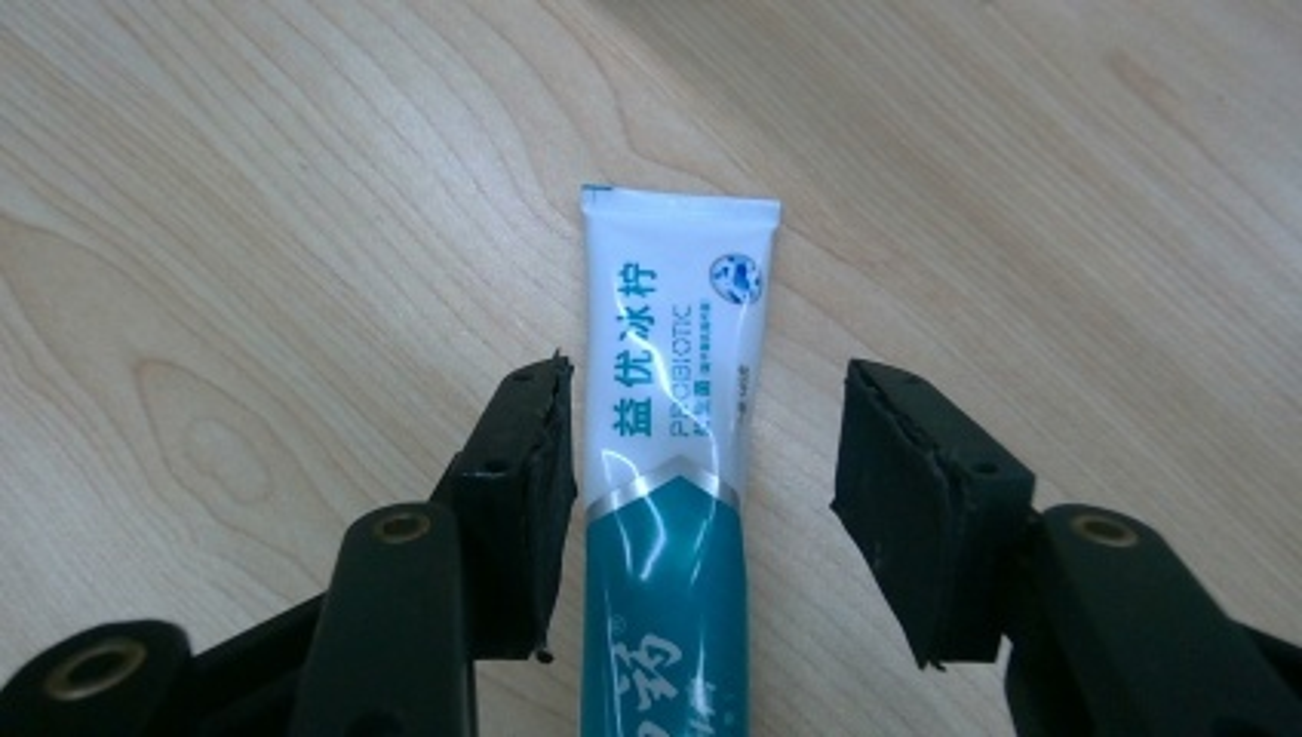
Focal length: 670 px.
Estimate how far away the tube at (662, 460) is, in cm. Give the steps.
True span: about 3.2 cm
Endpoints: (584, 460), (741, 460)
Span in the image = 741 - 584 = 157 px
Distance = focal length * true span / span in the image = 670 * 3.2 / 157 = 13.7 cm
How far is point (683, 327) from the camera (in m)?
0.140
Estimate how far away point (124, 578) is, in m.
0.144
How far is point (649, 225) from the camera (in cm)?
14.8
